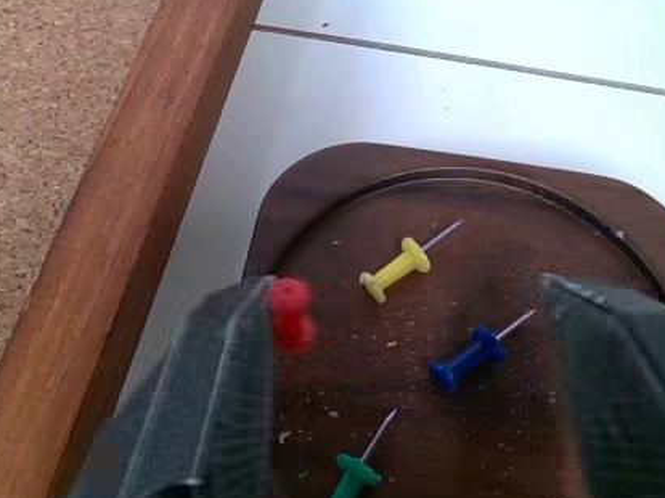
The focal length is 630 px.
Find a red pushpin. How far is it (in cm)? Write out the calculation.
Position in the image: (289, 294)
Edge pixels: (289, 279), (296, 351)
Span in the image = sqrt((296 - 289)**2 + (351 - 279)**2) = 72 px
Physical span ~ 1.4 cm
Distance = focal length * physical span / span in the image = 630 * 1.4 / 72 = 12.2 cm
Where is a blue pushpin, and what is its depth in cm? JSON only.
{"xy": [487, 347], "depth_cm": 12.6}
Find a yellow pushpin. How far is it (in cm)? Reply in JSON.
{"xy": [412, 259], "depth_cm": 13.5}
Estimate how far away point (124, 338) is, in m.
0.120
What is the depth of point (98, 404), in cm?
11.4
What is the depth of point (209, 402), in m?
0.065
